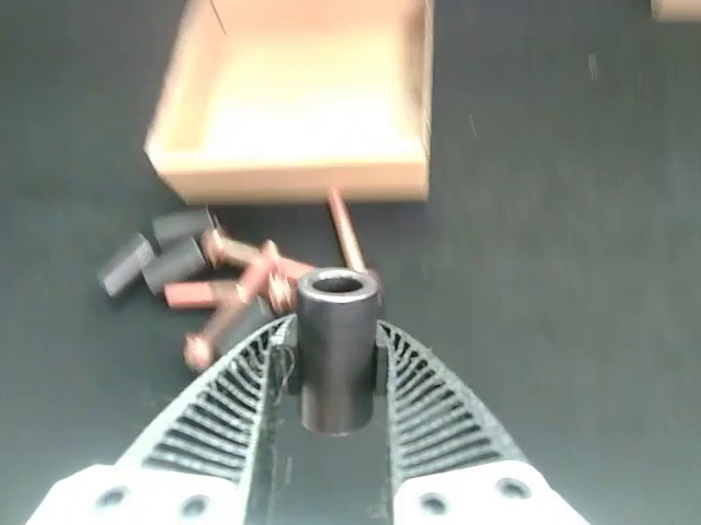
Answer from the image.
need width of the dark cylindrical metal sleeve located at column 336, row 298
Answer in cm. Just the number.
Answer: 1.8
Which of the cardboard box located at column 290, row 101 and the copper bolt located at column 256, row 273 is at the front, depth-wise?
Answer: copper bolt
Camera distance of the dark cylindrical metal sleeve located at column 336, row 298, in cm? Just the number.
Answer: 11.1
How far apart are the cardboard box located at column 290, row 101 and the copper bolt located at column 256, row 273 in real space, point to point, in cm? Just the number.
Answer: 14.5
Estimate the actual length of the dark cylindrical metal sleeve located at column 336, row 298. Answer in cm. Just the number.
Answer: 4.1
